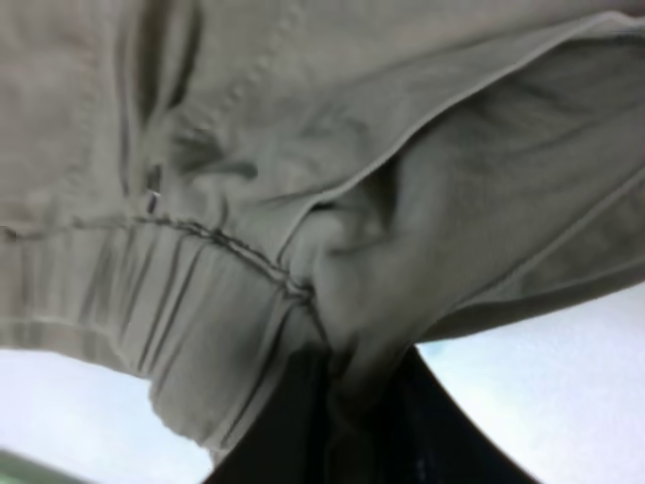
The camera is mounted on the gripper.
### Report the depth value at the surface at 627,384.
21.6 cm

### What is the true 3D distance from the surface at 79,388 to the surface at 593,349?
23.2 cm

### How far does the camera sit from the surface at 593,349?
21.9 cm

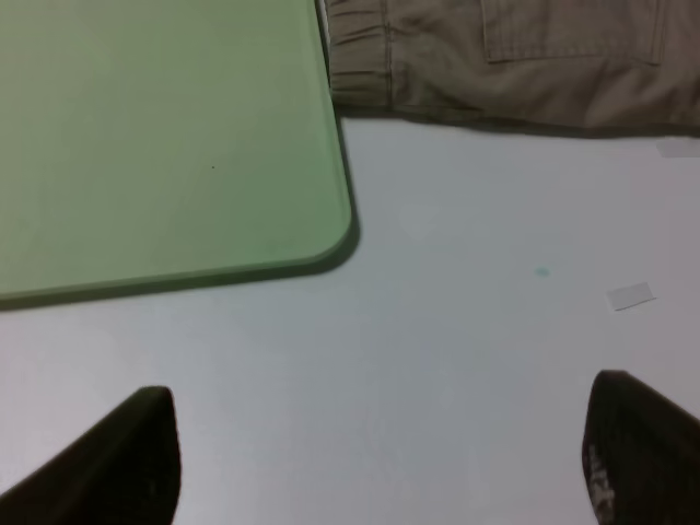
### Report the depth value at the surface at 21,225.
41.0 cm

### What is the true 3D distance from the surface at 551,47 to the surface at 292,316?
25.2 cm

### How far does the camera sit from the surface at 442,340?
37.5 cm

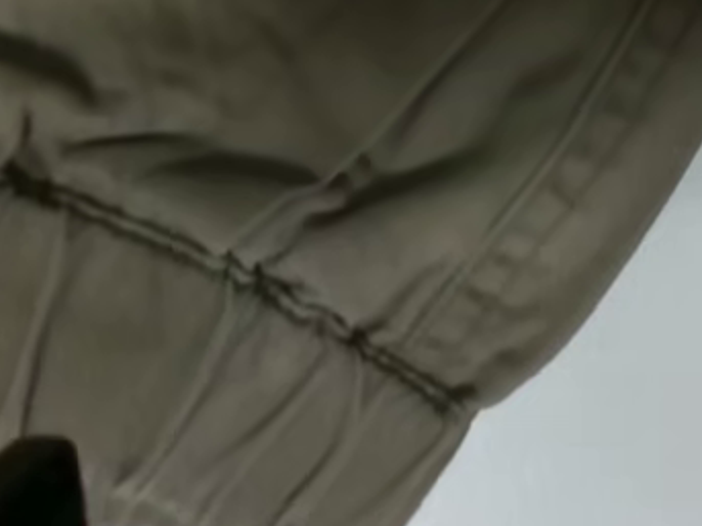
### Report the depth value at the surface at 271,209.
20.1 cm

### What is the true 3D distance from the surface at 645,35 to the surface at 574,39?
1.1 cm

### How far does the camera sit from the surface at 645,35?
19.4 cm

